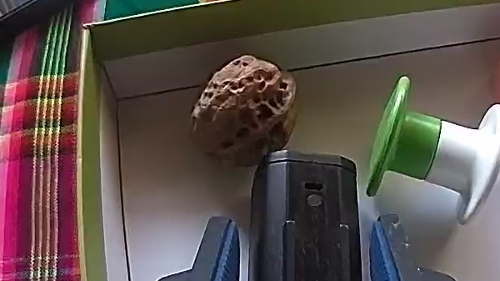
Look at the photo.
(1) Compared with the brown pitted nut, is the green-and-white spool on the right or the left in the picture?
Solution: right
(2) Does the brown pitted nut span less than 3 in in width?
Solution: Yes.
